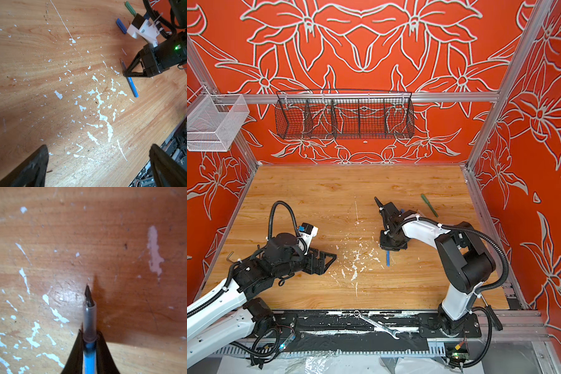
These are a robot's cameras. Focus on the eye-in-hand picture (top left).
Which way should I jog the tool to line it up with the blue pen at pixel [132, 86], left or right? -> right
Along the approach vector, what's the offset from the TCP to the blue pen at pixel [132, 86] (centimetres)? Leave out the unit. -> 22.7
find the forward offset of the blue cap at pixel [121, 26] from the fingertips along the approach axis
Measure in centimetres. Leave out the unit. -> 37.2
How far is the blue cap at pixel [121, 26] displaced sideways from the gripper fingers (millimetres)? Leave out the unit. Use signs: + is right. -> 87
